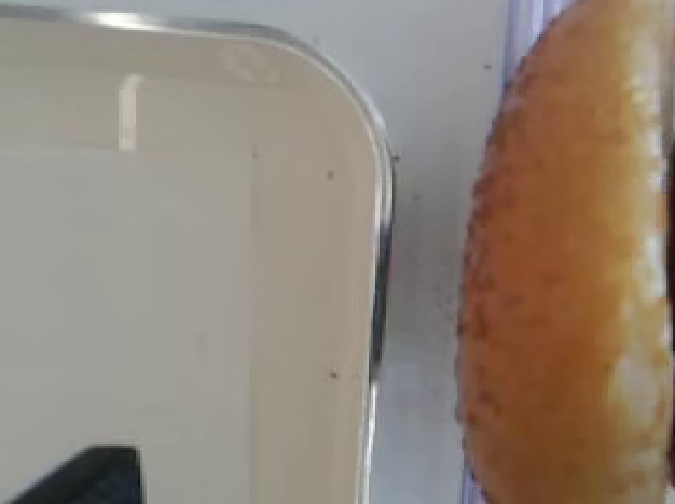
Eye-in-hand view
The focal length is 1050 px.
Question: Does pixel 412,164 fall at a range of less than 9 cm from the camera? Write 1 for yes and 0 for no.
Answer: 0

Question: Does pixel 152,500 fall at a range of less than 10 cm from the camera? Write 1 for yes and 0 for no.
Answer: 0

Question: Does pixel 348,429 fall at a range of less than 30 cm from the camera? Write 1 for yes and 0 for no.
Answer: 1

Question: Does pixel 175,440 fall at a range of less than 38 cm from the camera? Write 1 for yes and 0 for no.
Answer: 1

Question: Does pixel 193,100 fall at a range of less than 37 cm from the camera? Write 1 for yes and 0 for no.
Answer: 1

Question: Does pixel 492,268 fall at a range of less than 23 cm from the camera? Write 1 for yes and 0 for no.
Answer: 1

